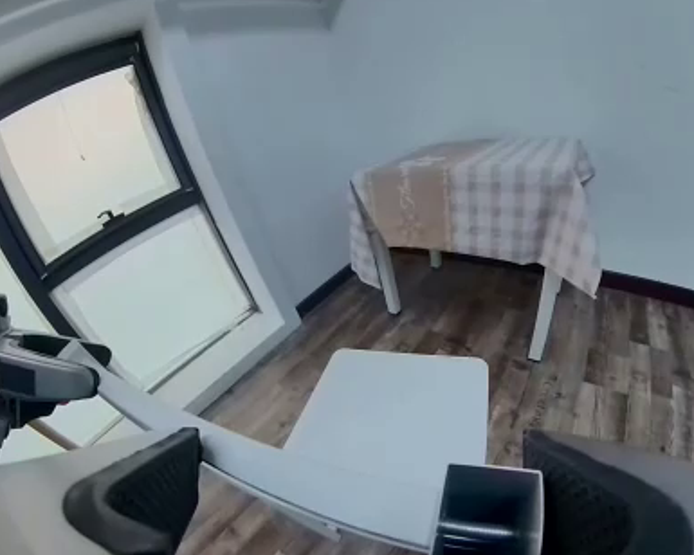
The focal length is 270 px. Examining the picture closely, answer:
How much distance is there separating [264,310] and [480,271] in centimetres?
134.6

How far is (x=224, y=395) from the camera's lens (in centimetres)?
127.0

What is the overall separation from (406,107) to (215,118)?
1.003m

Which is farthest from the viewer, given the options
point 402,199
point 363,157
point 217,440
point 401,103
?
point 363,157

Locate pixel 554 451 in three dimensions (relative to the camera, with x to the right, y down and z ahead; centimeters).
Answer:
(6.8, 5.5, 6.5)

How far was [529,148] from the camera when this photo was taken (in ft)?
2.745

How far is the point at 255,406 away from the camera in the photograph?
45.80 inches

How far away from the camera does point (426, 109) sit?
1.351 meters

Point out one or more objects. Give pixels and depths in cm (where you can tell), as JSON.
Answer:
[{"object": "table", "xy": [474, 202], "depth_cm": 79.5}, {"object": "seat", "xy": [393, 402]}]

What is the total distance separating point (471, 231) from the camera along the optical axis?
33.55 inches

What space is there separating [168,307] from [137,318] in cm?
17.4

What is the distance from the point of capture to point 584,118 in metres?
0.874

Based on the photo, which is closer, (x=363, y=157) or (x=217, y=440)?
(x=217, y=440)

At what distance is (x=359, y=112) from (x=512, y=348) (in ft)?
5.291

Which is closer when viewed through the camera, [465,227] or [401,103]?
[465,227]

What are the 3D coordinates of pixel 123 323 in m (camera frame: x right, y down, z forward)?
(-1.149, 0.214, 1.176)

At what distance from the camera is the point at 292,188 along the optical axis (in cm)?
145.5

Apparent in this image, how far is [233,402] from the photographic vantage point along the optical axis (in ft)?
3.986
